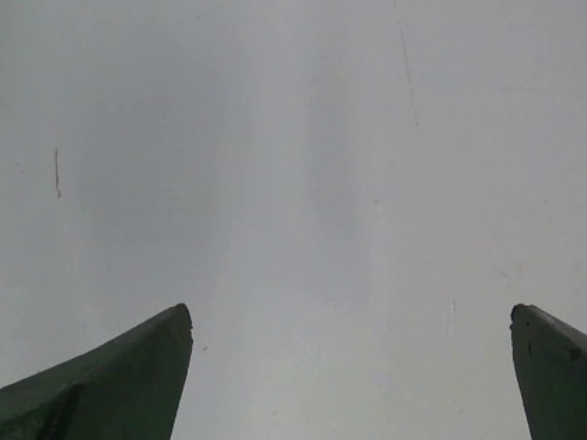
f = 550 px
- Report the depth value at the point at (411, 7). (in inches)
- Approx. 13.1 in
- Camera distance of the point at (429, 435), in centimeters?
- Approx. 32.9 cm
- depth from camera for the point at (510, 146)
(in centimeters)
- Approx. 33.8 cm
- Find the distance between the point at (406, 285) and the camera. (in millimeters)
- Approx. 329 mm
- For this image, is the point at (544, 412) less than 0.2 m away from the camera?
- Yep
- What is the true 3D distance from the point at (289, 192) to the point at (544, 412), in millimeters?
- Approx. 224 mm
